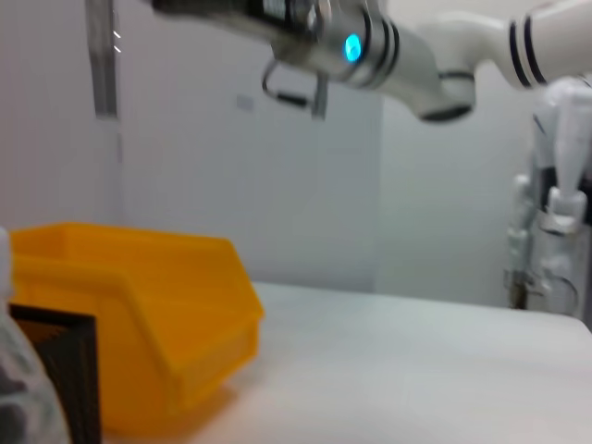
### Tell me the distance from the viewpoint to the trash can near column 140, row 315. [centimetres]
I'd say 35.9 centimetres.

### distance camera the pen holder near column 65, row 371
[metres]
Somewhere near 0.280 metres.

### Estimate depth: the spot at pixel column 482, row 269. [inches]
That's 92.5 inches.

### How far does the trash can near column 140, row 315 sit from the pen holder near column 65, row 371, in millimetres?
Approximately 82 millimetres.

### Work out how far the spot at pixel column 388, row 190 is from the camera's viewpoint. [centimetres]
About 236.9 centimetres.

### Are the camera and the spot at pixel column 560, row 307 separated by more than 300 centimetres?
No.

